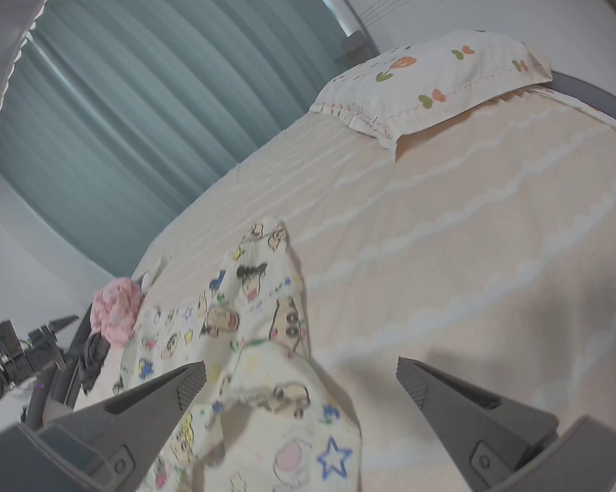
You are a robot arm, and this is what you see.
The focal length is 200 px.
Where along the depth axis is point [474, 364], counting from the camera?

Approx. 8.7 cm

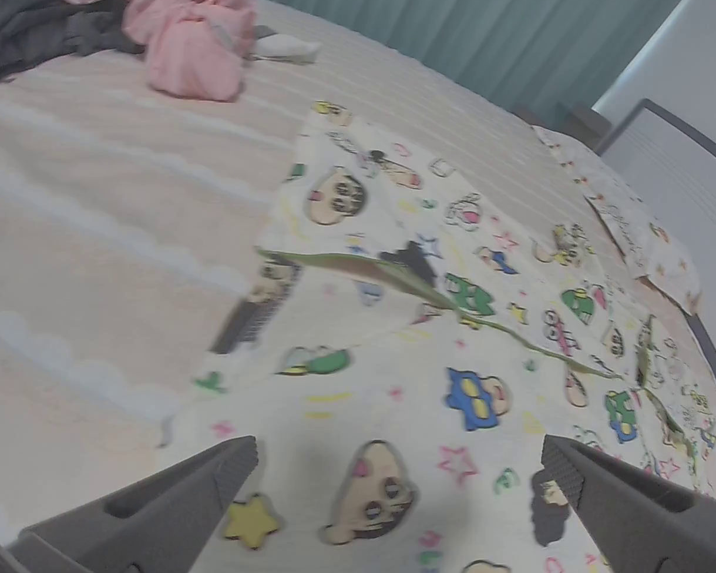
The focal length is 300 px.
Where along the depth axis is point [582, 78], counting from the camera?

Approx. 111.9 cm

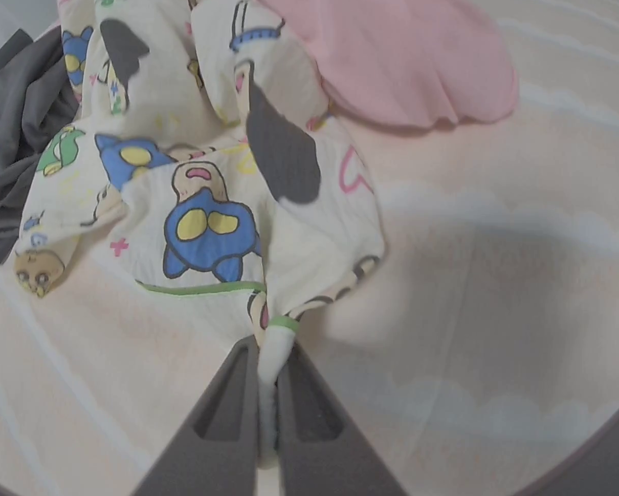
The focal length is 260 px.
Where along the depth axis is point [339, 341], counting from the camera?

Approx. 9.1 cm

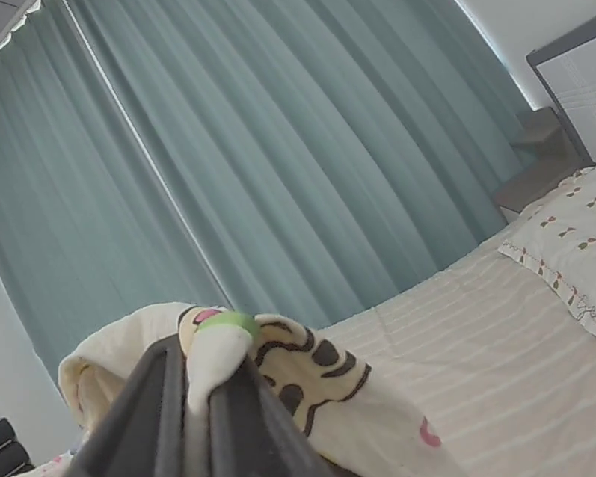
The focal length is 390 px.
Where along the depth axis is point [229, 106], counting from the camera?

Approx. 175.6 cm

